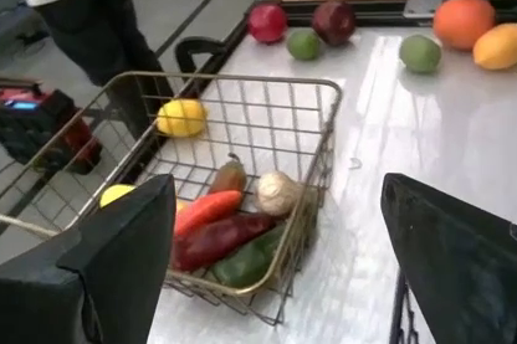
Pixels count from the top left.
**For the gripper to line up with the red pepper at [203, 246], what vertical move in the tool frame is needed?
A: 16.6 centimetres down
B: 16.6 centimetres up**
A

**Tell me the distance from the camera to the carrot.
A: 6.6 centimetres
B: 21.6 centimetres
C: 11.9 centimetres
D: 39.2 centimetres**
D

**Looking at this frame, how far are the fingertips from the whitish garlic bulb?
A: 30.6 centimetres
B: 44.6 centimetres
C: 21.0 centimetres**
A

